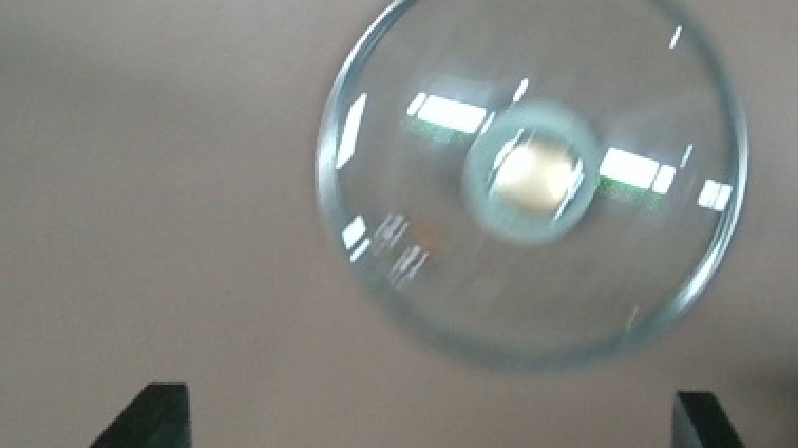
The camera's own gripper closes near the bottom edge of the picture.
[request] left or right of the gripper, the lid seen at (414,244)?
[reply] left
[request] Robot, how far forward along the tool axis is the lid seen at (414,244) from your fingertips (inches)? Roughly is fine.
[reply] around 12 in
